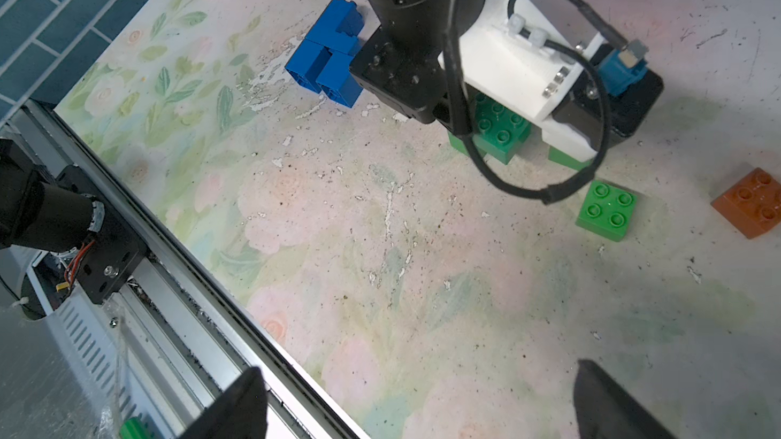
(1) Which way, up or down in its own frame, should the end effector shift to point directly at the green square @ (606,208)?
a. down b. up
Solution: a
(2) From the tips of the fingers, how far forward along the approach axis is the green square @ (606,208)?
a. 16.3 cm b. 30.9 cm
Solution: a
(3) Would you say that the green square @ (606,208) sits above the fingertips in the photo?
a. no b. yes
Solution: b
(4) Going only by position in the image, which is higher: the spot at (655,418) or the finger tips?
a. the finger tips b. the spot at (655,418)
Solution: a
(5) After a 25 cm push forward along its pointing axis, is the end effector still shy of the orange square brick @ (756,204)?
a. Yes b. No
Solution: b
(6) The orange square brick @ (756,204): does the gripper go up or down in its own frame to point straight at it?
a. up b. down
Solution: b
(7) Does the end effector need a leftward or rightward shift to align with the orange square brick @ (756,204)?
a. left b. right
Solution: b
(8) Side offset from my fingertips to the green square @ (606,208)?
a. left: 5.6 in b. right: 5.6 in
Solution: b
